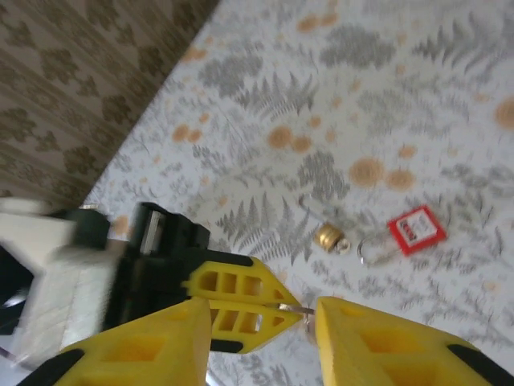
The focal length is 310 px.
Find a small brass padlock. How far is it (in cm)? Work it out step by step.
Location: (329, 236)
Endpoints: (318, 229), (347, 251)
Size in the image = √((347 − 318)² + (251 − 229)²) = 36 px
Actual size ≈ 4.3 cm
Distance from the camera = focal length × actual size ÷ size in the image = 310 × 4.3 ÷ 36 = 37.0 cm
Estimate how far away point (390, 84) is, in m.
0.431
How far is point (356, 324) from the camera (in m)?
0.072
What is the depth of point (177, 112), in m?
0.629
